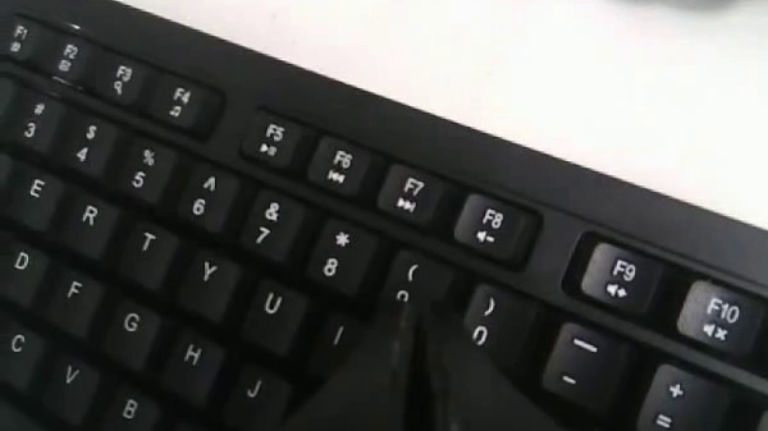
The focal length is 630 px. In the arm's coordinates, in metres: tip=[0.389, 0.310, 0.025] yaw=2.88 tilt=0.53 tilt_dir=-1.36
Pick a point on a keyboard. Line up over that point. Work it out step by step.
Keyboard: pixel (141, 241)
Where the gripper would land: (434, 368)
Offset right in the picture ≈ -0.077 m
Offset up in the picture ≈ 0.027 m
Picture right, in the arm's axes = (cos(yaw), sin(yaw)) = (cos(2.88), sin(2.88)) = (-0.966, 0.259)
Picture up, in the arm's axes = (-sin(yaw), cos(yaw)) = (-0.259, -0.966)
Move = offset right · picture right + offset up · picture up = -0.077 · (-0.966, 0.259) + 0.027 · (-0.259, -0.966) = (0.067, -0.046) m
Goal = tip + move = (0.389, 0.310) + (0.067, -0.046) = (0.456, 0.264) m
Length of the move = √(0.067² + (-0.046)²) = 0.081 m
Already lined up (within 0.02 m)? 0.081 ≥ 0.02, so no
